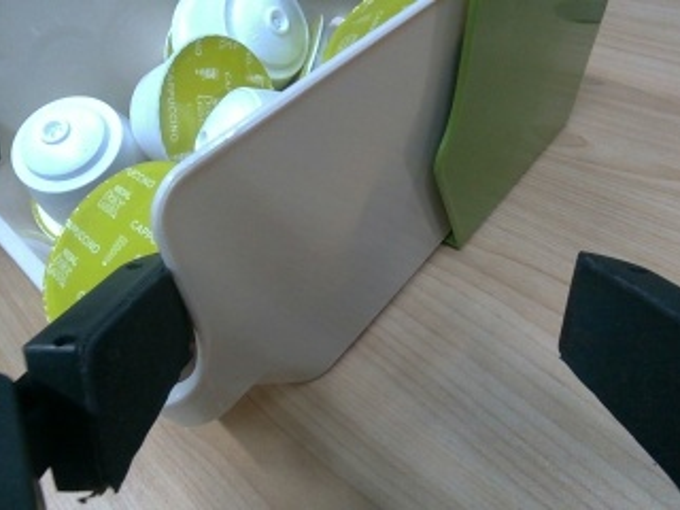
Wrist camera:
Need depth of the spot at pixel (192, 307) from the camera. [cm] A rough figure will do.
9

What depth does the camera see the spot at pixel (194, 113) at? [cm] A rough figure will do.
16

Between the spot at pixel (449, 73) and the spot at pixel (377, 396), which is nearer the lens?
spot at pixel (449, 73)

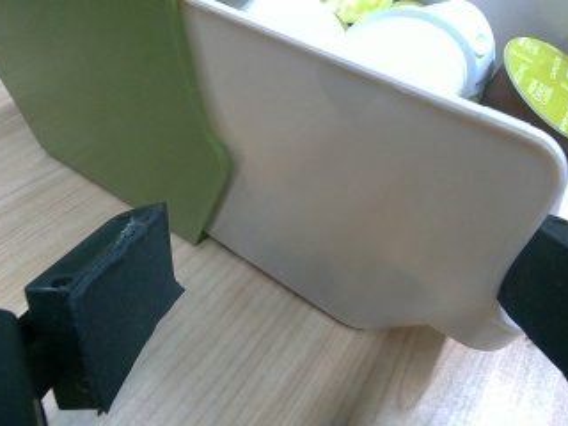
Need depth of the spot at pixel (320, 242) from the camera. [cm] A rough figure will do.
12

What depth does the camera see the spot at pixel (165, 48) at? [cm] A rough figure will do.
10

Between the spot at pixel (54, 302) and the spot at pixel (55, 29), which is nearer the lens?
spot at pixel (54, 302)

